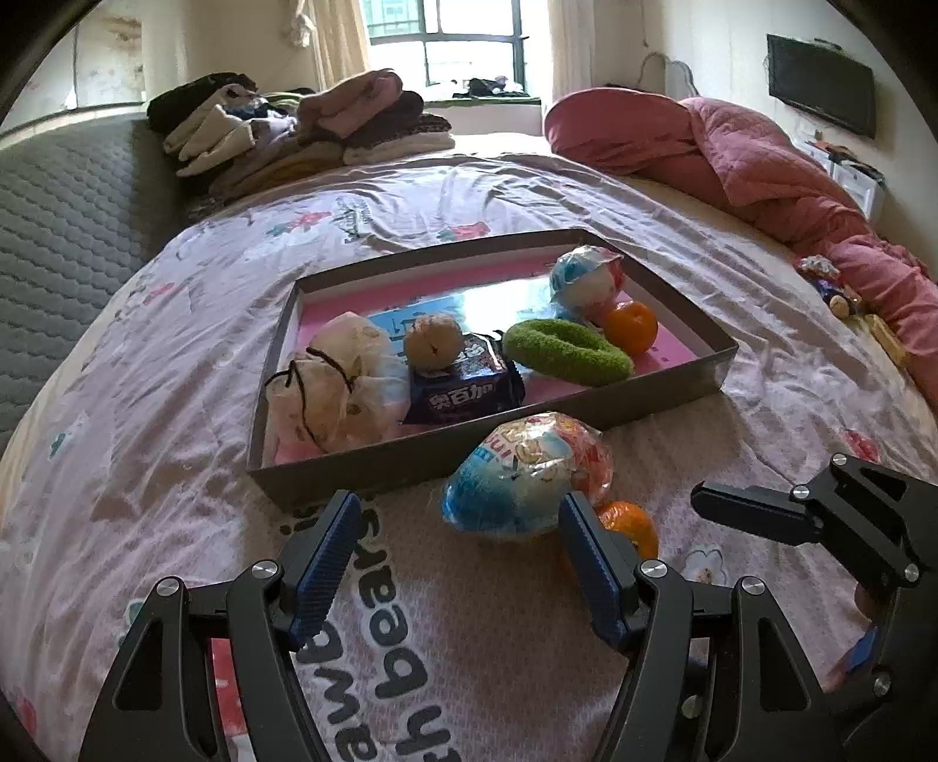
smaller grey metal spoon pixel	not in the image
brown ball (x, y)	431,343
